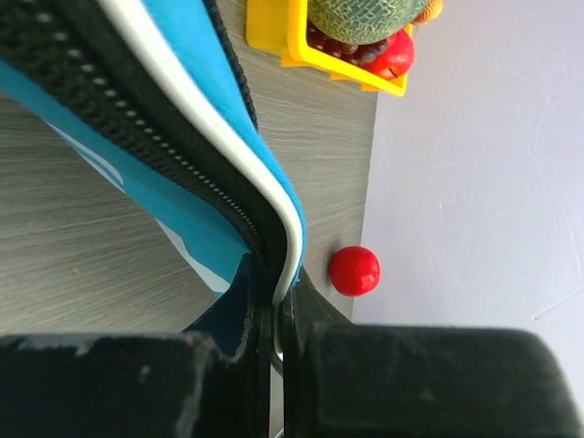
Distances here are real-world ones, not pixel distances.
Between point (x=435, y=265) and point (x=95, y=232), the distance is 62.9 centimetres.
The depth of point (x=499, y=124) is 66.5 centimetres.
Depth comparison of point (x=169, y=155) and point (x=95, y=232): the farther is point (x=95, y=232).
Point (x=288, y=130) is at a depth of 43.8 centimetres.
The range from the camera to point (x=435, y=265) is 73.6 centimetres.
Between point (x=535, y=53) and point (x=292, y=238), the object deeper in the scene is point (x=535, y=53).
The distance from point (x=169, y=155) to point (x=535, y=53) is 73.6 centimetres.
